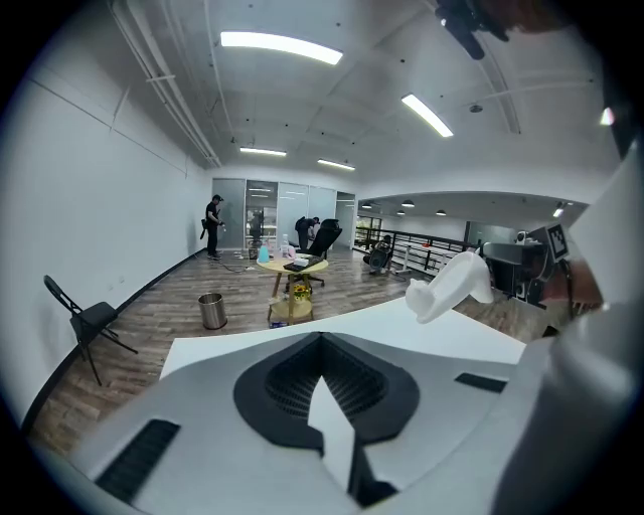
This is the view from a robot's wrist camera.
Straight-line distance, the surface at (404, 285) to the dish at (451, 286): 3.0 metres.
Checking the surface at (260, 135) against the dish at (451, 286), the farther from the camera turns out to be the surface at (260, 135).
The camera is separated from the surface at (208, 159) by 3.2 metres.
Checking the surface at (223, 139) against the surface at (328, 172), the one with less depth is the surface at (223, 139).
